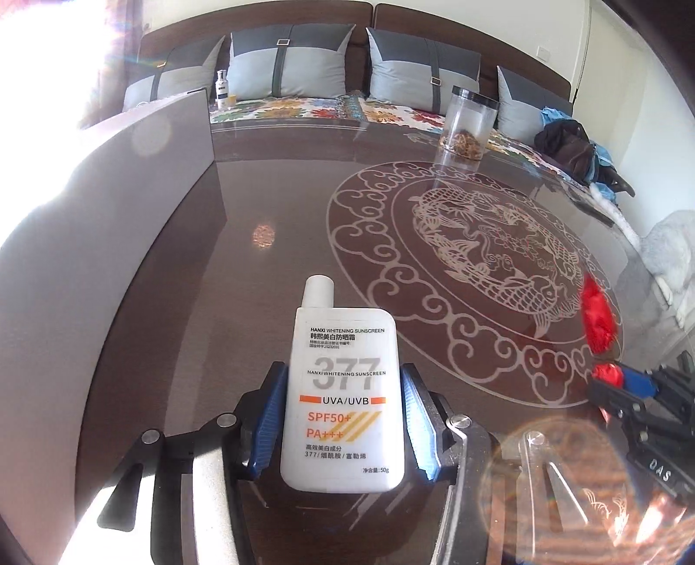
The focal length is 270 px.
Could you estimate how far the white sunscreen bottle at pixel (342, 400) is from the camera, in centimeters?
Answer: 10.0 cm.
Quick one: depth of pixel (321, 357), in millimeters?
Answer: 114 mm.
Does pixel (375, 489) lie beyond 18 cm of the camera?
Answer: Nope.
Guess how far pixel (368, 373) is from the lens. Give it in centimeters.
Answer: 10.8 cm.
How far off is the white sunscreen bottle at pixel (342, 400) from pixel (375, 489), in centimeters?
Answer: 3.8 cm.
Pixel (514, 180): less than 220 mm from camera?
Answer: Nope.
